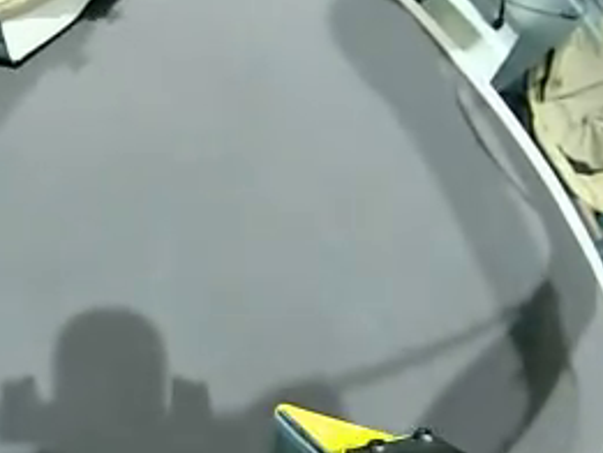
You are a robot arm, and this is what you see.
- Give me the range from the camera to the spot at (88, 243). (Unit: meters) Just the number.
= 0.295
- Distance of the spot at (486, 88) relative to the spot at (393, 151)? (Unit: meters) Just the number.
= 0.205
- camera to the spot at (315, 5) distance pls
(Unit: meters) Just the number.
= 0.461
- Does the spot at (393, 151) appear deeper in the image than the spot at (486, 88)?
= no
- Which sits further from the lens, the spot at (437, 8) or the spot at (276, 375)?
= spot at (437, 8)
